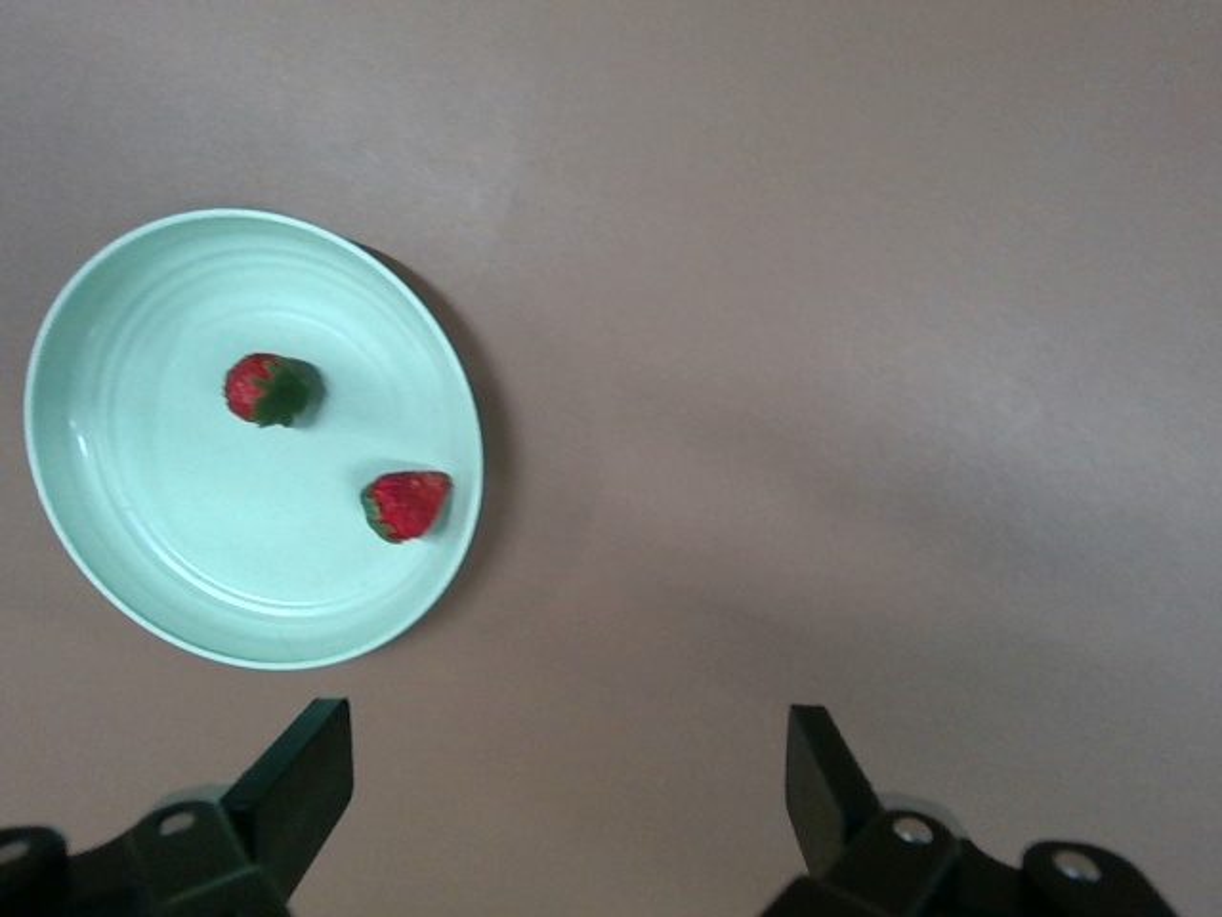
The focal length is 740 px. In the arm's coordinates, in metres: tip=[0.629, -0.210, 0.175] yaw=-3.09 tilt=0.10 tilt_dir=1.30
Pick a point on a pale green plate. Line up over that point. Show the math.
Pale green plate: pixel (182, 545)
Where the gripper would land: (606, 533)
Error right in the picture ≈ -0.198 m
Error up in the picture ≈ -0.004 m
Picture right, in the arm's axes = (cos(yaw), sin(yaw)) = (cos(-3.09), sin(-3.09)) = (-0.999, -0.052)
Picture up, in the arm's axes = (-sin(yaw), cos(yaw)) = (0.052, -0.999)
Move = error right · picture right + error up · picture up = -0.198 · (-0.999, -0.052) + (-0.004) · (0.052, -0.999) = (0.198, 0.014) m
New position = tip + move = (0.629, -0.210) + (0.198, 0.014) = (0.827, -0.196) m
Distance to move = √(0.198² + 0.014²) = 0.198 m
Already lined up (within 0.02 m)? 0.198 ≥ 0.02, so no
